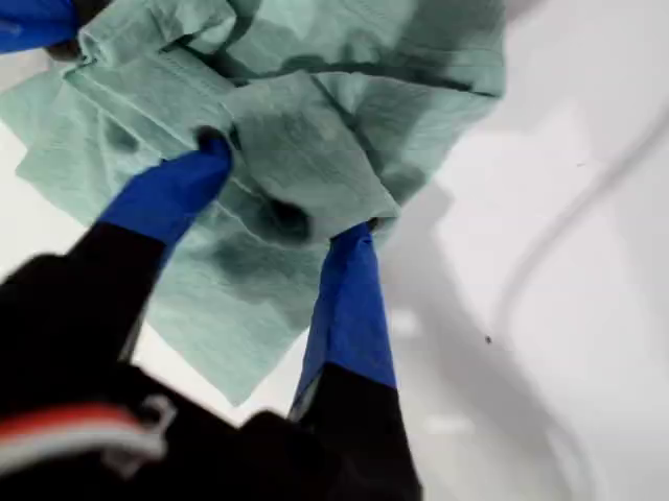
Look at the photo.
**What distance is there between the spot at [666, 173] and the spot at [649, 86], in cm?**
Approx. 2.5 centimetres.

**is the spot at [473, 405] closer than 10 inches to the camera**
Yes.

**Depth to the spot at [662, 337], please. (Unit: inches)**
Approx. 6.5 inches.

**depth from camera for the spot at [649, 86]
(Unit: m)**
Approx. 0.143 metres.

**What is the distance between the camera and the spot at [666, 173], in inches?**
Approx. 5.8 inches.

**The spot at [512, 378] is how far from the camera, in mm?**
Approx. 192 millimetres.

